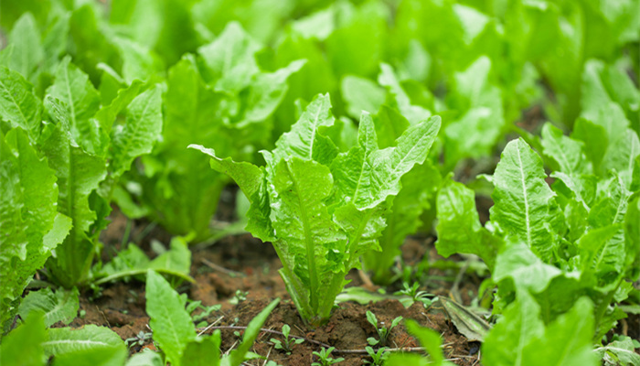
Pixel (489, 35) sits 94.9cm from the camera.
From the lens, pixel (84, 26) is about 92.1cm away.
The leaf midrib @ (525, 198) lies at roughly 65.6cm from the camera.
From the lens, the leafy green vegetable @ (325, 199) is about 65.9cm away.
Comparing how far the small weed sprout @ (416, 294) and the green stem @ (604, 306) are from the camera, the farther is the small weed sprout.
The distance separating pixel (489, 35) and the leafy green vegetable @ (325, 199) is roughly 38.7cm.
